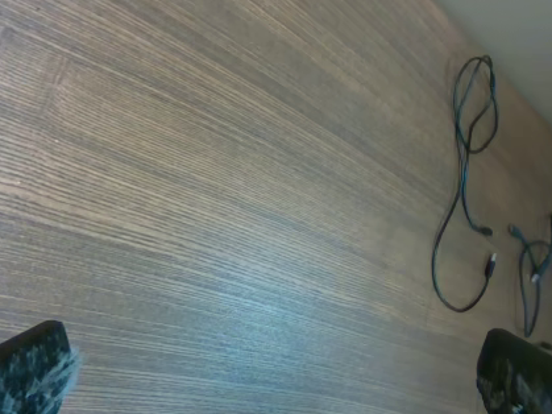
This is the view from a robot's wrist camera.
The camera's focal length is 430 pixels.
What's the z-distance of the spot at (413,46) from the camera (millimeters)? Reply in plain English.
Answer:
The z-distance from the camera to the spot at (413,46) is 485 millimeters.
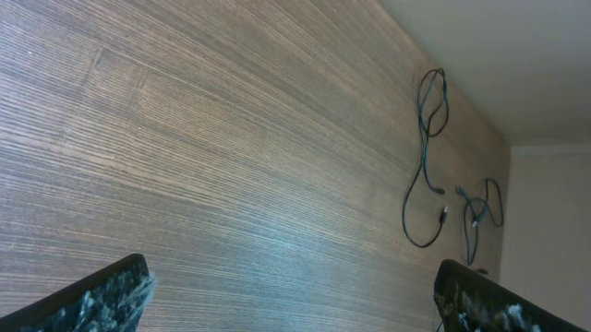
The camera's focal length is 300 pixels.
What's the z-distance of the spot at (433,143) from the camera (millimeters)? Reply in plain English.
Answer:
The z-distance from the camera to the spot at (433,143) is 575 millimeters.
